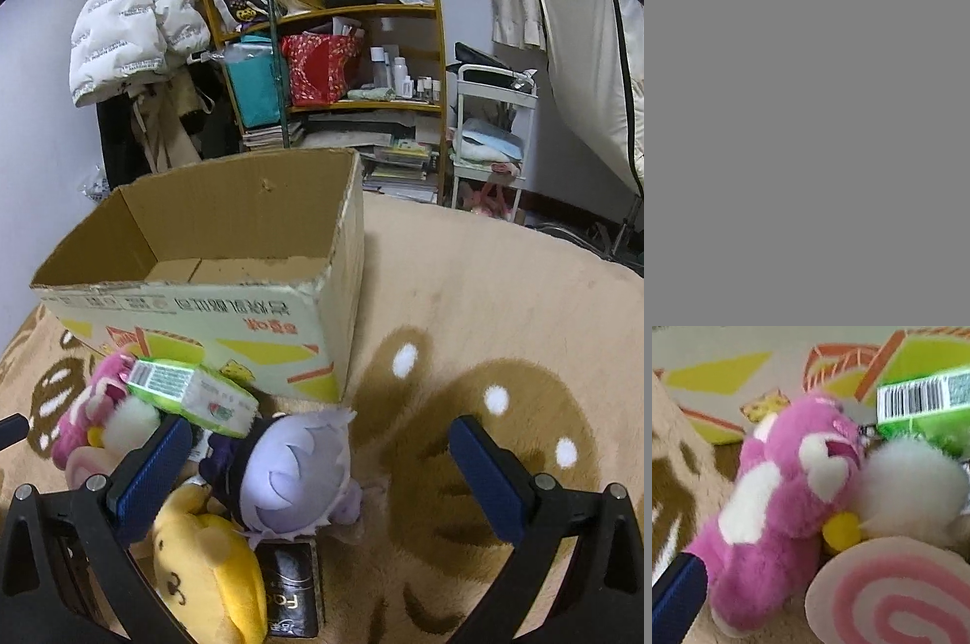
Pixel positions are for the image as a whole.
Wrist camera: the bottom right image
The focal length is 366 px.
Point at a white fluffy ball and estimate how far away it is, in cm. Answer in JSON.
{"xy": [913, 488], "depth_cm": 14.5}
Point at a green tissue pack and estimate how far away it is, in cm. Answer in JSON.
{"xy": [969, 408], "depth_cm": 14.2}
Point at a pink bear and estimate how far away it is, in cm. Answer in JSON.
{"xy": [777, 503], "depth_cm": 14.8}
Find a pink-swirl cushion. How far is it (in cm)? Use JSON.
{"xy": [913, 621], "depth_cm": 11.5}
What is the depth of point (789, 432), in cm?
16.4
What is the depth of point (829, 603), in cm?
12.2
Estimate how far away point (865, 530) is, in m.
0.14
